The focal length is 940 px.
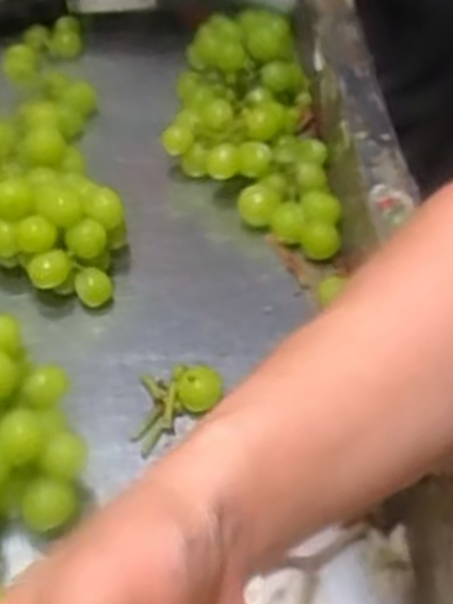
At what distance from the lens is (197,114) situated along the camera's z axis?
2.311 feet

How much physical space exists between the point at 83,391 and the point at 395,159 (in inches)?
9.60

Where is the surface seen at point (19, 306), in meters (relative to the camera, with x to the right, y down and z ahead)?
(-0.135, 0.002, 0.629)

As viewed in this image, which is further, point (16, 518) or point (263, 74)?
point (263, 74)

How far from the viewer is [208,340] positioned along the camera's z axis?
0.615 metres

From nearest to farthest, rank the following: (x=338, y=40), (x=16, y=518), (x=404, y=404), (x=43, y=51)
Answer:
(x=404, y=404)
(x=16, y=518)
(x=338, y=40)
(x=43, y=51)

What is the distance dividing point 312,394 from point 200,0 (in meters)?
0.601

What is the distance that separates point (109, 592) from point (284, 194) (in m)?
0.463

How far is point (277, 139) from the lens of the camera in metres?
0.693

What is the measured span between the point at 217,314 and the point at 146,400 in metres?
0.082

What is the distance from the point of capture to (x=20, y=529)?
532 millimetres

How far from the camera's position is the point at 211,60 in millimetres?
746

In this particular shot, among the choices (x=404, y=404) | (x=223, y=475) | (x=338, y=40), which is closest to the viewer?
(x=223, y=475)

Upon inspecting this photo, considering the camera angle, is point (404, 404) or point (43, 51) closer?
point (404, 404)

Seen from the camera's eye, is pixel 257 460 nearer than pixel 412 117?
Yes

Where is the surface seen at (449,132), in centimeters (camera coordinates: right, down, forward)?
(20.9, -15.7, 86.7)

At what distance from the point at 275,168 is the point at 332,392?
0.382 m

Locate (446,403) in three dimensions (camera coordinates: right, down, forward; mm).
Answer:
(76, 35, 337)

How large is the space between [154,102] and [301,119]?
0.152 meters

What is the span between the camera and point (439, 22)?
812mm

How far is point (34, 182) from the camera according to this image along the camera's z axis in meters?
0.637

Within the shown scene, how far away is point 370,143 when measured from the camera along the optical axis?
61.7cm

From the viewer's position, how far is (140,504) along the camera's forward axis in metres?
0.264
